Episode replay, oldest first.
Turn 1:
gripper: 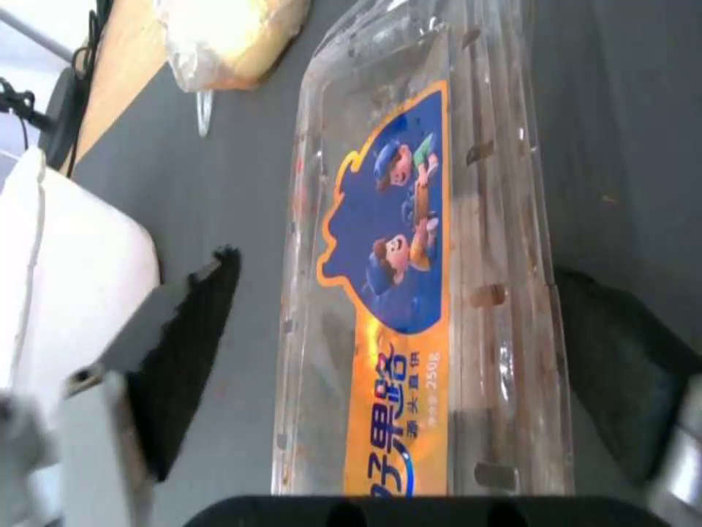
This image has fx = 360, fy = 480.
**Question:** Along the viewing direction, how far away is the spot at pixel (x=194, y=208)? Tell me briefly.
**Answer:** Estimated at 28.1 cm.

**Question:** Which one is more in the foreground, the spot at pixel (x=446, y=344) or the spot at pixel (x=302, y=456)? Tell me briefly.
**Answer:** The spot at pixel (x=446, y=344), I think.

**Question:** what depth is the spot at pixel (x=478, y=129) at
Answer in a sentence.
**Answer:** It's roughly 10.9 cm from the lens.

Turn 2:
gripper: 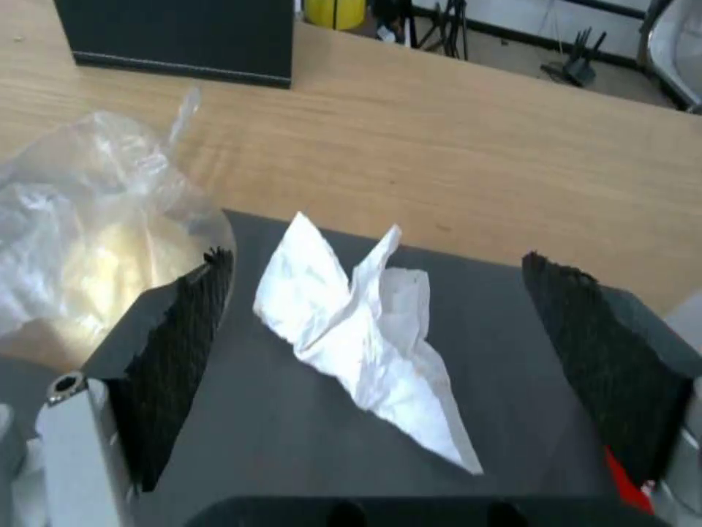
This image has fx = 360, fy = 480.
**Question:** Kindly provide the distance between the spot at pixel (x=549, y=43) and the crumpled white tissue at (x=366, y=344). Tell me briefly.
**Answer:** Estimated: 330.0 cm.

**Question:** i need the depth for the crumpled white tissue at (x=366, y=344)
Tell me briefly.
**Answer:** Maybe 19.2 cm.

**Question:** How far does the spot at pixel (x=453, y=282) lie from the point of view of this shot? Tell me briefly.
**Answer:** Roughly 26.6 cm from the viewpoint.

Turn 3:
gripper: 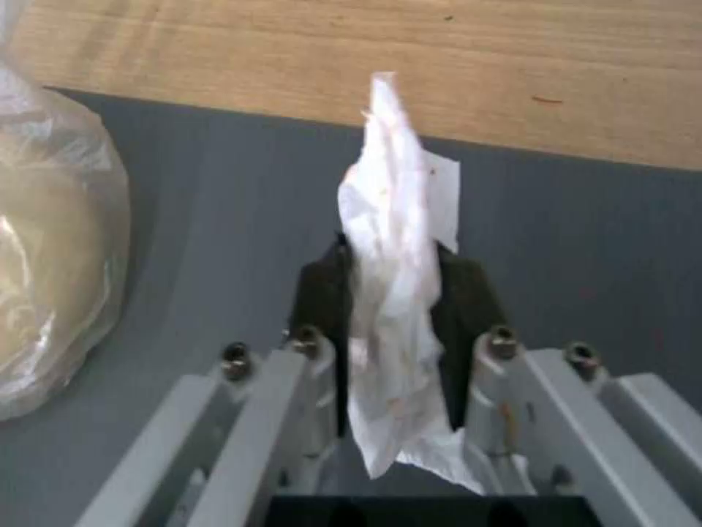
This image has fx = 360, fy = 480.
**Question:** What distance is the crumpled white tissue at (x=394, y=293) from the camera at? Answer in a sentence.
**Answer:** Its depth is about 10.2 cm.

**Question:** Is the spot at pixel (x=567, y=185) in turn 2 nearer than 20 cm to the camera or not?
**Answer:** no

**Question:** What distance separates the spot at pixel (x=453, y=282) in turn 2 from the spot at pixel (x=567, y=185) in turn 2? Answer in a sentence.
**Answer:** I'd say 19.2 cm.

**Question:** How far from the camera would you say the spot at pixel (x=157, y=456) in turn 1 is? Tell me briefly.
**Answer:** About 7.4 cm.

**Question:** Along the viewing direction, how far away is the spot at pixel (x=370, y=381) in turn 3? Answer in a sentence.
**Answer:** The spot at pixel (x=370, y=381) in turn 3 sits about 10.3 cm away.

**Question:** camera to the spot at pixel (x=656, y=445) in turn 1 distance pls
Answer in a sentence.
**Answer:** The camera is 7.4 cm from the spot at pixel (x=656, y=445) in turn 1.

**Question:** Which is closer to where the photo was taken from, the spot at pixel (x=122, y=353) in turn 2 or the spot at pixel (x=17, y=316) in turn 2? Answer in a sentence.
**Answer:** The spot at pixel (x=122, y=353) in turn 2 is nearer the lens.

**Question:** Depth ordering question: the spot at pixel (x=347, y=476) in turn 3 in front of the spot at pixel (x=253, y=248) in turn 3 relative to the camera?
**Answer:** yes

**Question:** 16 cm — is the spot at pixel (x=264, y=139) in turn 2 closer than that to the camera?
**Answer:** no

